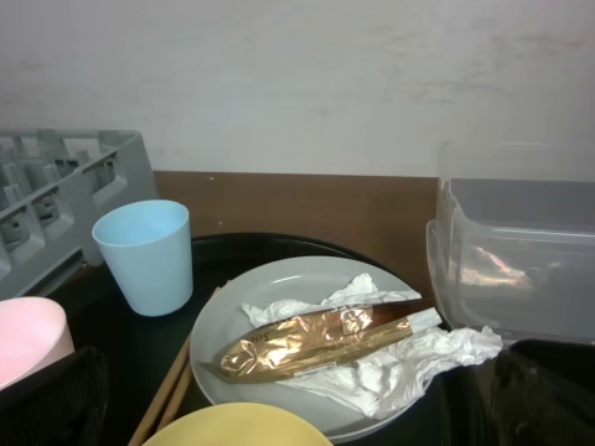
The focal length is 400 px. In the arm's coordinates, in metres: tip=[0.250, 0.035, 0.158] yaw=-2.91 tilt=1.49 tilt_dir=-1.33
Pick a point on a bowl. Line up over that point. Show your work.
Bowl: pixel (6, 340)
Spot straight below the gripper: below the image
Gap right in the image ≈ -0.187 m
Gap up in the image ≈ 0.114 m
Image right, in the arm's axes = (cos(yaw), sin(yaw)) = (cos(-2.91), sin(-2.91)) = (-0.973, -0.230)
Image up, in the arm's axes = (-sin(yaw), cos(yaw)) = (0.230, -0.973)
Move = gap right × image right + gap up × image up = -0.187 × (-0.973, -0.230) + 0.114 × (0.230, -0.973) = (0.208, -0.068) m
New position = tip + move = (0.250, 0.035) + (0.208, -0.068) = (0.458, -0.033) m
Length of the move = √(0.208² + (-0.068)²) = 0.219 m
Already lined up (within 0.02 m)? 0.219 ≥ 0.02, so no
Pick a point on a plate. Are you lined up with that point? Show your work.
Plate: pixel (304, 279)
Spot straight below the gripper: below the image
Gap right in the image ≈ -0.003 m
Gap up in the image ≈ 0.242 m
Image right, in the arm's axes = (cos(yaw), sin(yaw)) = (cos(-2.91), sin(-2.91)) = (-0.973, -0.230)
Image up, in the arm's axes = (-sin(yaw), cos(yaw)) = (0.230, -0.973)
Move = gap right × image right + gap up × image up = -0.003 × (-0.973, -0.230) + 0.242 × (0.230, -0.973) = (0.059, -0.235) m
New position = tip + move = (0.250, 0.035) + (0.059, -0.235) = (0.309, -0.200) m
Length of the move = √(0.059² + (-0.235)²) = 0.242 m
Lined up (within 0.02 m)? 0.242 ≥ 0.02, so no
